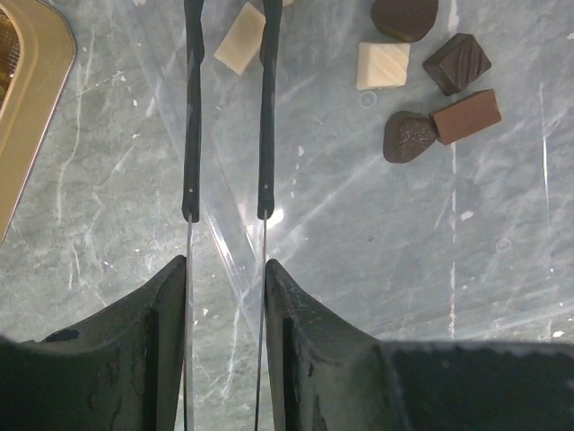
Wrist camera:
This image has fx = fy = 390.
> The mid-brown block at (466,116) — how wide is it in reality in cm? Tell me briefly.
The span of the mid-brown block at (466,116) from edge to edge is 2.2 cm.
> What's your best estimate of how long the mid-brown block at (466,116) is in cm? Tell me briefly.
The true length of the mid-brown block at (466,116), not its pixel size, is 3.7 cm.
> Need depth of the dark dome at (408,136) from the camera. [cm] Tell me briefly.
From where the picture was taken, the dark dome at (408,136) is about 23.4 cm away.
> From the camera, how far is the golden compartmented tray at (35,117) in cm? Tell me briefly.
The camera sees the golden compartmented tray at (35,117) at a depth of 22.9 cm.
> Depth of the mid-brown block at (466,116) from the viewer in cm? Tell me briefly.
From the viewpoint of this photo, the mid-brown block at (466,116) is 22.8 cm away.
